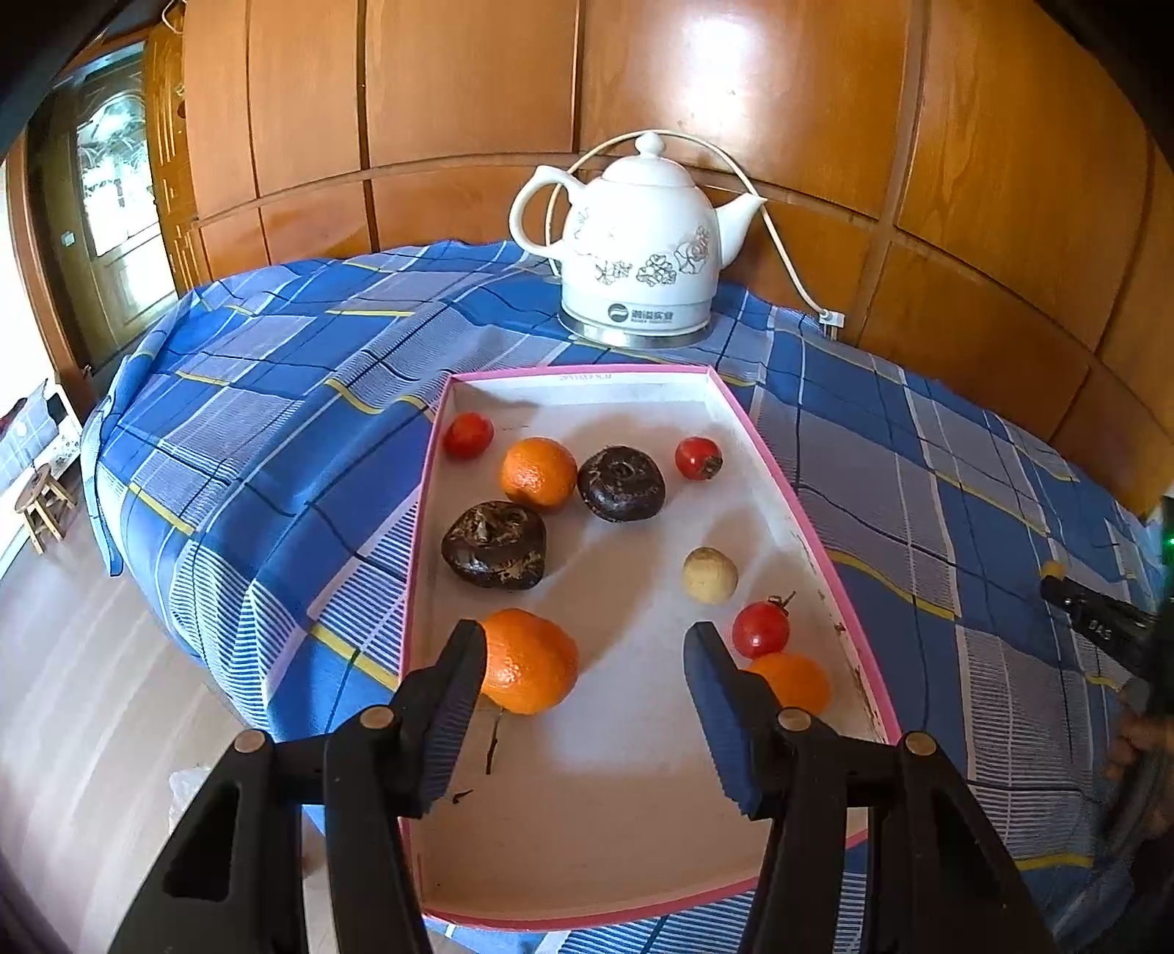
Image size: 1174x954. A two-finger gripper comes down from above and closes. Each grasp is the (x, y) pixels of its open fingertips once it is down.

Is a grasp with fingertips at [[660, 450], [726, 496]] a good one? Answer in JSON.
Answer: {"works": true}

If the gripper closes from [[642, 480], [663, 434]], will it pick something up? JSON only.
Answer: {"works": false, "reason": "misses"}

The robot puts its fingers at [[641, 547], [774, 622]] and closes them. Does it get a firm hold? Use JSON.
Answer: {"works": true}

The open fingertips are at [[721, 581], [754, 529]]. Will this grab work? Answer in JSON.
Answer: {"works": false, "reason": "finger_hits_object"}

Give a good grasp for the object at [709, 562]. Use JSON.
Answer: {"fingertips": [[665, 582], [743, 586]]}

